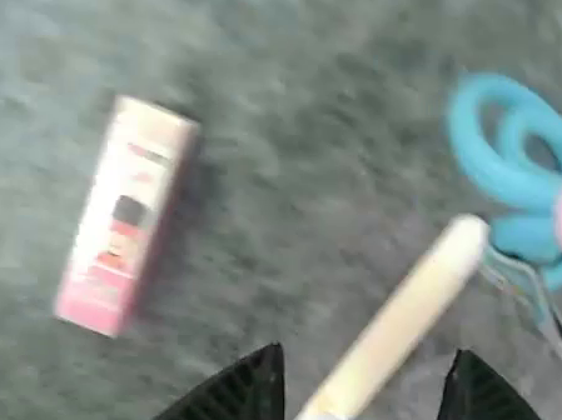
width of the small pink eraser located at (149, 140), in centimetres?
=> Measured across, the small pink eraser located at (149, 140) comes to 1.7cm.
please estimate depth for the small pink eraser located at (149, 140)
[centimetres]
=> The small pink eraser located at (149, 140) has a depth from the camera of 13.4cm.
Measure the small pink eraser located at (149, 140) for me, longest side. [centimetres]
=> The actual length of the small pink eraser located at (149, 140) is close to 5.8cm.
